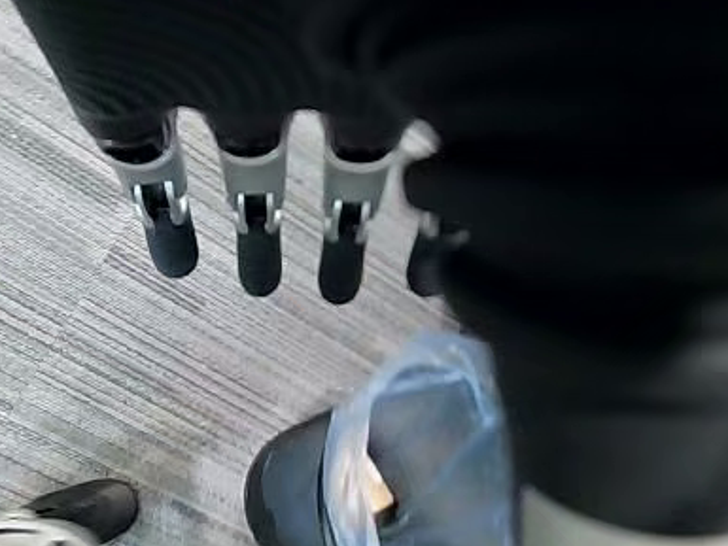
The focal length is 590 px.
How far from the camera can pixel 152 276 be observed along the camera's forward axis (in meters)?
0.630

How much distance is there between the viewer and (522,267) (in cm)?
6.1

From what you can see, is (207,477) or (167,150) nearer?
(167,150)

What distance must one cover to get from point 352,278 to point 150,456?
47.3 cm

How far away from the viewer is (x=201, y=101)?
0.096m

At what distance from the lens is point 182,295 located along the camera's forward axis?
0.637 m

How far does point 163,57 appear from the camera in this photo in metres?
0.087

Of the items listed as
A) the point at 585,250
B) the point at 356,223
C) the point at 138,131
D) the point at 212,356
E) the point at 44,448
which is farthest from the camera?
the point at 212,356

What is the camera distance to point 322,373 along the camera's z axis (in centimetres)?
68.0

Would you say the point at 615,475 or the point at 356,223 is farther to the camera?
the point at 356,223

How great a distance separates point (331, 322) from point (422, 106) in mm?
646

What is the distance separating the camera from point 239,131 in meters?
0.124

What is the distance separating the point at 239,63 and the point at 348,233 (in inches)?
3.53

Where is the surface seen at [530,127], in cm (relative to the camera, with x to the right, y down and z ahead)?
(1.5, -1.3, 5.8)

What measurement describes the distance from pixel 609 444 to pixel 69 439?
595 millimetres

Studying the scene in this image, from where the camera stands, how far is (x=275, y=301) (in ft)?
2.235

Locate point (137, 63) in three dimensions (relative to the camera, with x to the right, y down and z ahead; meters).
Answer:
(-0.032, -0.029, 0.089)

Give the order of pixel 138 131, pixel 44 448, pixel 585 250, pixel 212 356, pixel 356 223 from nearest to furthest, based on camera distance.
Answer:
pixel 585 250 → pixel 138 131 → pixel 356 223 → pixel 44 448 → pixel 212 356

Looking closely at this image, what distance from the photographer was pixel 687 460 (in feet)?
0.198

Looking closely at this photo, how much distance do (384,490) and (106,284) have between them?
357mm

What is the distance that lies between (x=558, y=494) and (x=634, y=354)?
2.2 centimetres

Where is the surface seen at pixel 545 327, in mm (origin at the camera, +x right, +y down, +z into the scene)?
(18, 6, 61)

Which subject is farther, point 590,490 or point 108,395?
point 108,395
